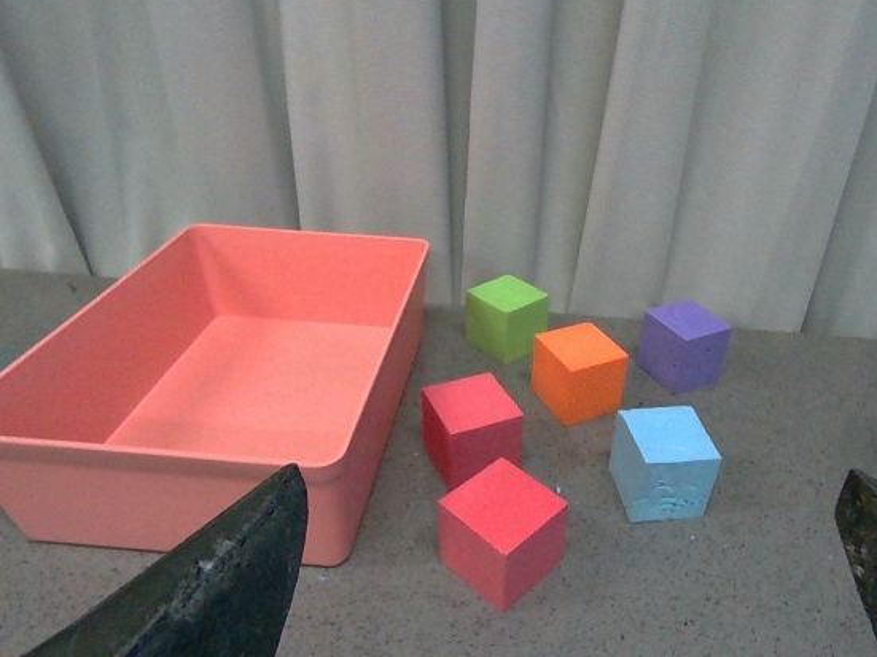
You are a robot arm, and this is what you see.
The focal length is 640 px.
The block at (500,519) appears at a camera distance of 15.3 inches.
To grasp the block at (500,519), the gripper must open about 3.1 inches.
